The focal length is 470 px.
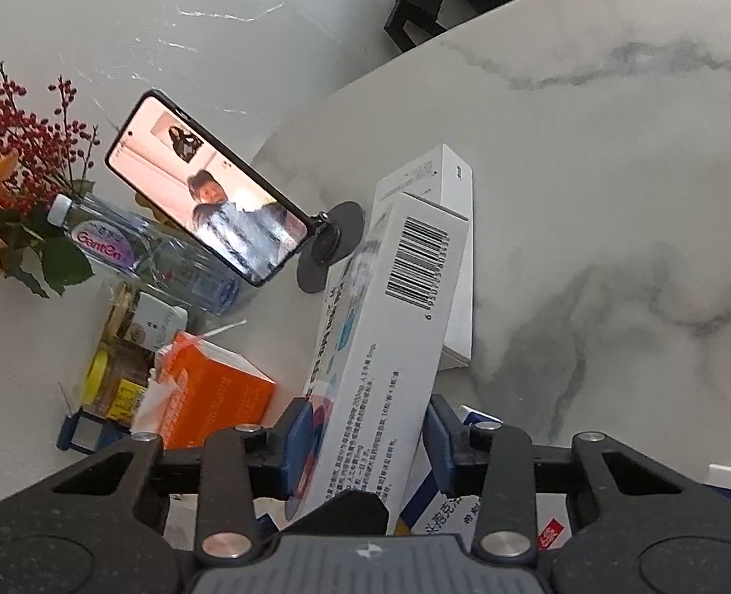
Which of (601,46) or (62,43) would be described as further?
(62,43)

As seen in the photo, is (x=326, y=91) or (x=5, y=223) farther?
(x=326, y=91)

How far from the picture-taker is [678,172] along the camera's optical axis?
188 millimetres

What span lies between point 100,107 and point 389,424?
0.66m

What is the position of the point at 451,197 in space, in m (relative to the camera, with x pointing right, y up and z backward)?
(0.051, 0.059, -0.276)

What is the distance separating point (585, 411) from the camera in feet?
0.60

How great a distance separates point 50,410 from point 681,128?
0.70 metres

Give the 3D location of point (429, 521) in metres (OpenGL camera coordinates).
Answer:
(0.027, -0.095, -0.185)

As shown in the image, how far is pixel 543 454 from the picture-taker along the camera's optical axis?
0.278 ft

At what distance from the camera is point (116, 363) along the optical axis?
52.1cm

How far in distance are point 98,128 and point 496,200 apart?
0.56 m

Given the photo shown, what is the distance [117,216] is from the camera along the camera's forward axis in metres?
0.44

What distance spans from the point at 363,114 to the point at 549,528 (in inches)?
17.07

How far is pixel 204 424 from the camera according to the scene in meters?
0.34

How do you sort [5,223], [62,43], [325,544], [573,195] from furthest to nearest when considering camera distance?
[62,43], [5,223], [573,195], [325,544]

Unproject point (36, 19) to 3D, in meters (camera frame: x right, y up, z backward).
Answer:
(-0.481, 0.405, -0.481)

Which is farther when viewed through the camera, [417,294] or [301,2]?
[301,2]

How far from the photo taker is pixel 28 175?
406mm

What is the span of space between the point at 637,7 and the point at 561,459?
0.31m

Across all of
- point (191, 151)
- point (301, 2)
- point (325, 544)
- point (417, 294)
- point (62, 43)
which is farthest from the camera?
point (301, 2)

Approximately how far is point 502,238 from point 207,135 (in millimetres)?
208

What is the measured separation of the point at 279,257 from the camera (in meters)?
0.36

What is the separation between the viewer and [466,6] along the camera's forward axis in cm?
100.3
